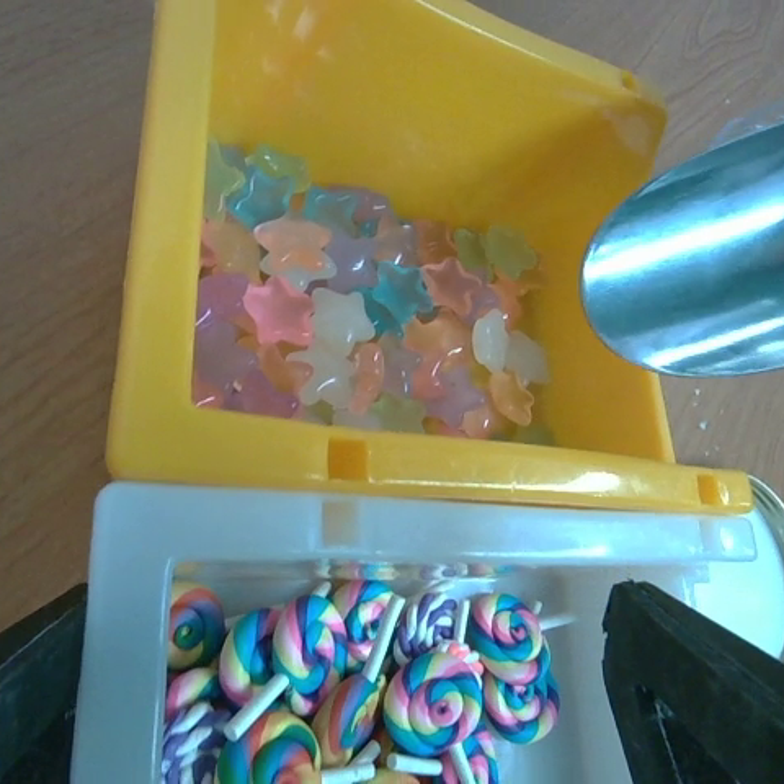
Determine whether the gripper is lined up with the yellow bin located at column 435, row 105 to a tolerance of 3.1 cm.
no
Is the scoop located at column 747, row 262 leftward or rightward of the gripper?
Hmm, right.
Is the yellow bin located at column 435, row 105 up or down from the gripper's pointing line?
Shift up.
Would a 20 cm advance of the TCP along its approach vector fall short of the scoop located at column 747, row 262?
no
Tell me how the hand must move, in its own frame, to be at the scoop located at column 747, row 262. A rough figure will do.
It's 9 cm right, 4 cm up and 8 cm forward.
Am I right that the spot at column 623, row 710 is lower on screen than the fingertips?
Yes.
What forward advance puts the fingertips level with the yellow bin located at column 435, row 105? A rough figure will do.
I'd say 12 cm.
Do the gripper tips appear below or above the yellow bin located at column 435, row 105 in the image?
The gripper tips appear below the yellow bin located at column 435, row 105 in the image.
